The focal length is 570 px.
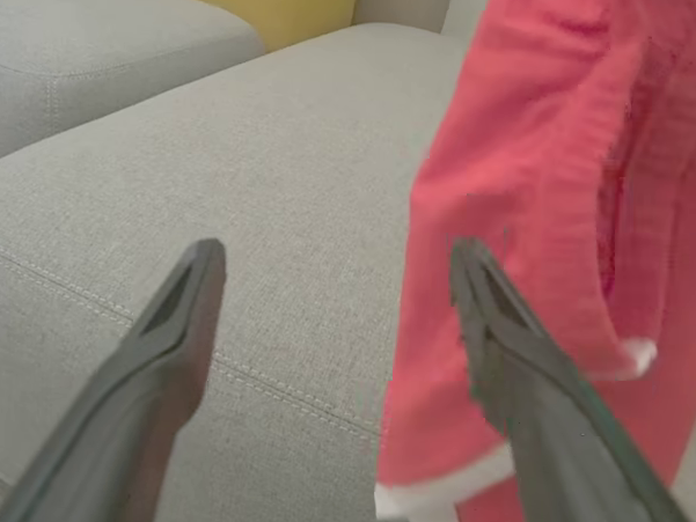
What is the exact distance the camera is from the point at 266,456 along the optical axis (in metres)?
0.37

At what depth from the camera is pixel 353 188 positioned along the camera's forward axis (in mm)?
525

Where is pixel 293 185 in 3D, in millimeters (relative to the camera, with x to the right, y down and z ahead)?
(-49, -68, 507)

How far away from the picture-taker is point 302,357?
382 mm

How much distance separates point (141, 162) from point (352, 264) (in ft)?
0.72

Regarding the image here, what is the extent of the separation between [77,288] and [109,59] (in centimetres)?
48.4

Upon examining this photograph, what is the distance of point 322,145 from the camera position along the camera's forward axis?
1.923ft

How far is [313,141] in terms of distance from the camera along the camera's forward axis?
58.6 centimetres

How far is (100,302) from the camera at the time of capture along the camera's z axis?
1.316ft

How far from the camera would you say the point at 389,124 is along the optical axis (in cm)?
67.3

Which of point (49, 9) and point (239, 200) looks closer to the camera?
point (239, 200)

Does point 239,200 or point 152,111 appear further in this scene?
point 152,111

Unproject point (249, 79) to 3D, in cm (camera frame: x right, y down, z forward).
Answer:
(-13.2, -24.3, 73.5)

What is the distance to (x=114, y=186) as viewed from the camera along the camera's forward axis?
1.546 ft

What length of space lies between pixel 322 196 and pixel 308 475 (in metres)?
0.23

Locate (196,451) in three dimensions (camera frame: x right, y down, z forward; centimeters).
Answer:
(-9.9, 12.3, 38.7)

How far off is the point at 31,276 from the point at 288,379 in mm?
206

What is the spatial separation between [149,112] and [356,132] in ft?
0.75

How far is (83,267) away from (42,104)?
415 mm

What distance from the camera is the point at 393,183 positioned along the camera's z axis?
55.0 cm

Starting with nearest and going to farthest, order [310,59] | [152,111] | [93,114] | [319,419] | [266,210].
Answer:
[319,419], [266,210], [152,111], [93,114], [310,59]

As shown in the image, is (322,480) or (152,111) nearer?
(322,480)

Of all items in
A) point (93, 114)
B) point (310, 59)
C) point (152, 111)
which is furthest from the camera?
point (310, 59)
